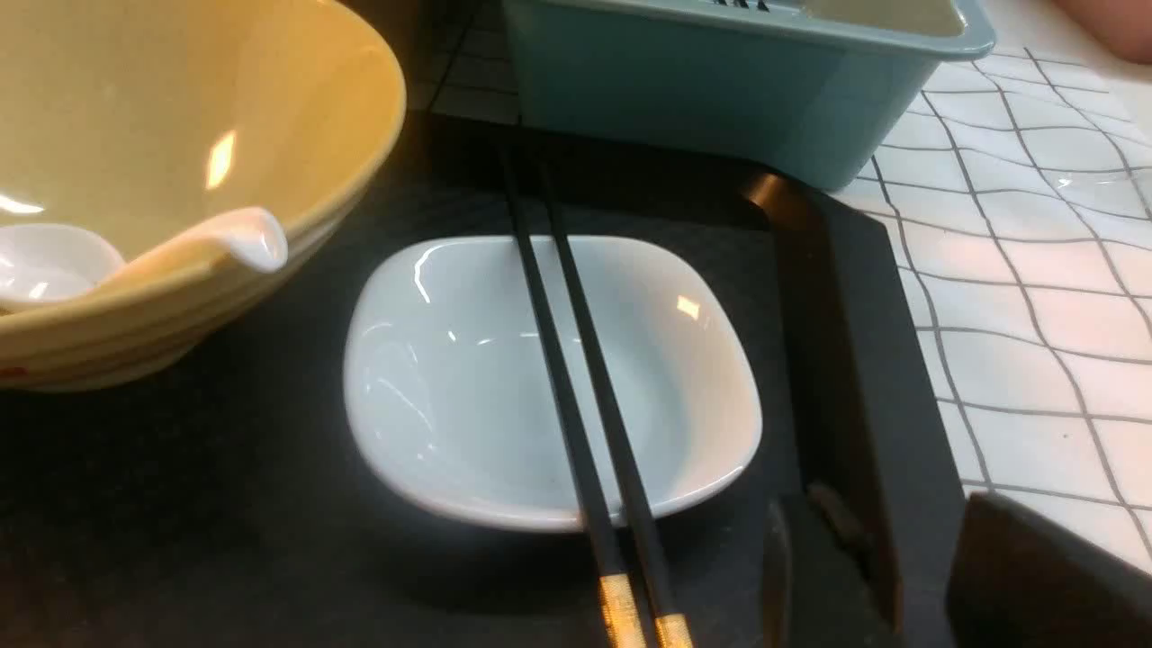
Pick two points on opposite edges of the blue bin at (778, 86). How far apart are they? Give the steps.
Physical span ≈ 16.2 cm
Edge pixels: (521, 94), (915, 94)
Span in the image = 915 - 521 = 394 px
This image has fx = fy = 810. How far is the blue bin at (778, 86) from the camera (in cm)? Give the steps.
Distance from the camera = focal length · physical span / span in the image = 810 · 16.2 / 394 = 33.3 cm
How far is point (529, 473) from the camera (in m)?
0.231
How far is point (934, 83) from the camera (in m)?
0.453
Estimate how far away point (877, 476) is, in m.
0.233
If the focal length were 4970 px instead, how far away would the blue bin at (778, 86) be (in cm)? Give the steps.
Distance from the camera = focal length · physical span / span in the image = 4970 · 16.2 / 394 = 204.4 cm
